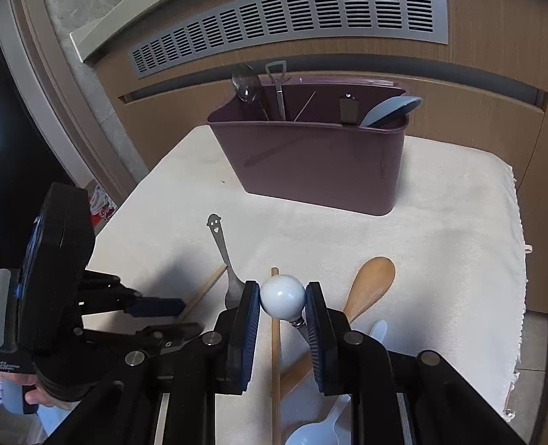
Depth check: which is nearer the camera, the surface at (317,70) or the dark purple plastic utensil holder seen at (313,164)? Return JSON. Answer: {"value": "dark purple plastic utensil holder seen at (313,164)"}
